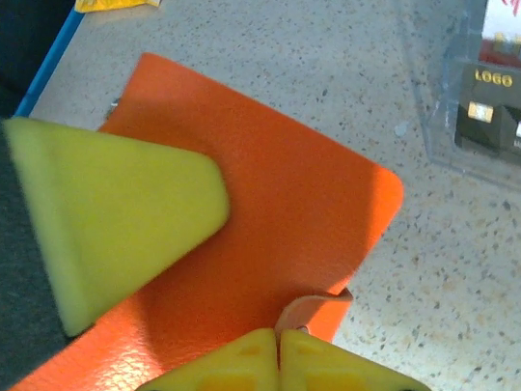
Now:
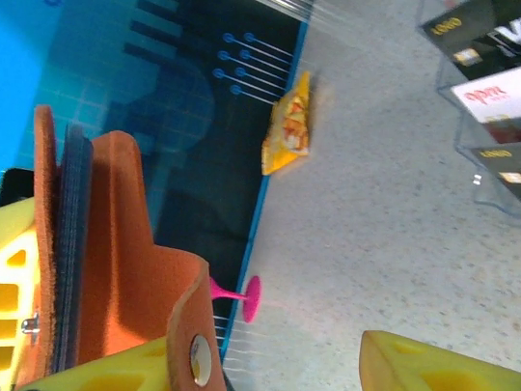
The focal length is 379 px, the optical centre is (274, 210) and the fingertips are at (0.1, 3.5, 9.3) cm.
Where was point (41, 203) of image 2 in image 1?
out of view
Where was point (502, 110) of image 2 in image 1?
out of view
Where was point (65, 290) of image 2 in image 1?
out of view
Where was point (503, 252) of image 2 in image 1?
[415, 186]
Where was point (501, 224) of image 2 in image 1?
[419, 157]
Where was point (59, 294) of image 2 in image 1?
out of view
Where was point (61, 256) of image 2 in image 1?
out of view
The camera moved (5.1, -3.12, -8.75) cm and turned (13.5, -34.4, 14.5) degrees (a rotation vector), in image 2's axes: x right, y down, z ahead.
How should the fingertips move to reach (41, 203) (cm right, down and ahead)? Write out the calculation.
In image 1: out of view, so can't triangulate
Estimated depth ≈ 7.9 cm
Right of the camera = (x - centre x) * depth / focal length = (41 - 274) * 7.9 / 379 = -4.9 cm
Down from the camera = (y - centre y) * depth / focal length = (203 - 210) * 7.9 / 379 = -0.1 cm
From the fingertips = (right, down, depth) - fingertips = (-4.9, -0.1, 7.9) - (0.1, 3.5, 9.3) = (-5.0, -3.6, -1.4) cm
Would closing now pinch that exact spot? no
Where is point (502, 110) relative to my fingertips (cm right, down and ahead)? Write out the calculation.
In image 1: out of view, so can't triangulate
Estimated depth ≈ 17.8 cm
Right of the camera = (x - centre x) * depth / focal length = (502 - 274) * 17.8 / 379 = 10.7 cm
Down from the camera = (y - centre y) * depth / focal length = (110 - 210) * 17.8 / 379 = -4.7 cm
From the fingertips = (right, down, depth) - fingertips = (10.7, -4.7, 17.8) - (0.1, 3.5, 9.3) = (10.6, -8.2, 8.5) cm
Would closing now pinch that exact spot? no
